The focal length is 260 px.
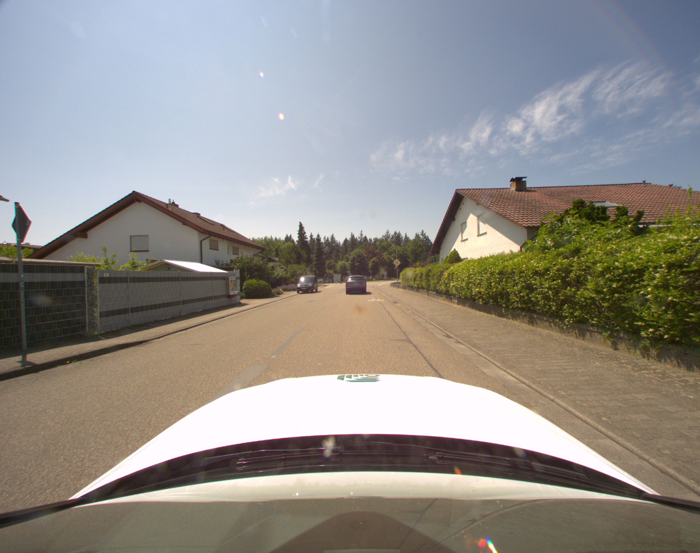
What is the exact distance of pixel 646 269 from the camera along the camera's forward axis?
3942 mm

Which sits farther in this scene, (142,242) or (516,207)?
(142,242)

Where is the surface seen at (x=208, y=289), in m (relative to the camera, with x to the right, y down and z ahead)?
(-7.45, 0.72, 13.28)

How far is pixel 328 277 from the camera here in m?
69.5

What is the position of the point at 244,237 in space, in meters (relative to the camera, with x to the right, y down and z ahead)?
(-13.57, -4.52, 32.07)

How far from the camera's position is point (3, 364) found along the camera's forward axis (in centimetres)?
474

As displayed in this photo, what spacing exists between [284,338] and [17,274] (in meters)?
6.18

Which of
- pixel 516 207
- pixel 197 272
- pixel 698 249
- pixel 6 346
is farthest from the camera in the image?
pixel 516 207

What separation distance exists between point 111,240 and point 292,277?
18.6 meters

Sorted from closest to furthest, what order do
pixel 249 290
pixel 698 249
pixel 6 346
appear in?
pixel 698 249 → pixel 6 346 → pixel 249 290

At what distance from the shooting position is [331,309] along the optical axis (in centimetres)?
1217

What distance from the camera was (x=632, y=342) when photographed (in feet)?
14.5

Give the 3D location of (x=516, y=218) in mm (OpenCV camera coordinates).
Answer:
(8108, -2797, 13117)

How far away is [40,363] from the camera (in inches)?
190

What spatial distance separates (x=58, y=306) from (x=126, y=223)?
18.0m

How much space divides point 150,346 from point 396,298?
13.0 meters

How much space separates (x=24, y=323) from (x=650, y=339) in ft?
40.7

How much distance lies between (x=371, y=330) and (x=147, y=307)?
8.15m

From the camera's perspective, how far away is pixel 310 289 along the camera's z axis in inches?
1019

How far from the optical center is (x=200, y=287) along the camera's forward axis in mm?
12630

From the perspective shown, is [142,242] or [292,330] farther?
[142,242]

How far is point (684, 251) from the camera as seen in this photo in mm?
3646

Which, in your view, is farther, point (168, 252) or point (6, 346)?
point (168, 252)
